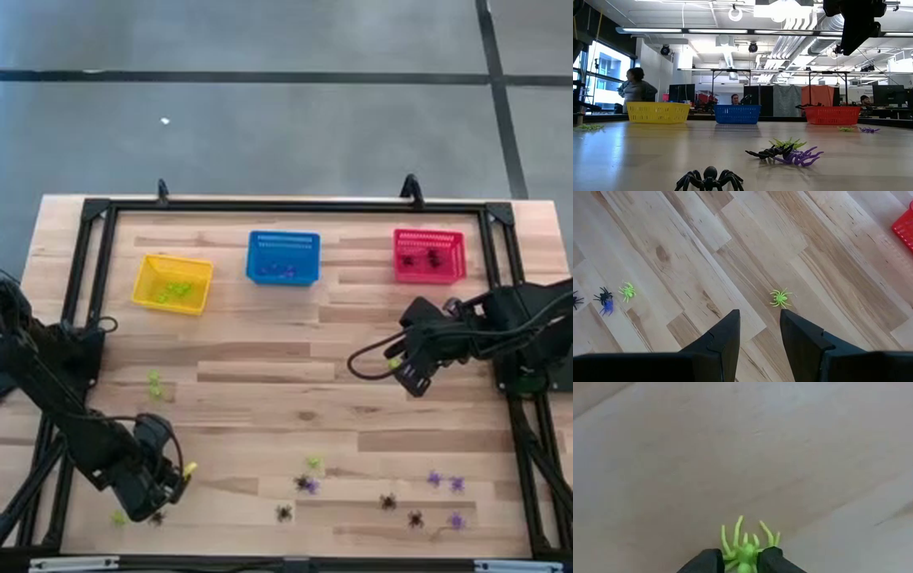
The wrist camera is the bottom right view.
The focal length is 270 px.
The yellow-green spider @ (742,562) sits 1.1 centimeters from the gripper's fingertips.
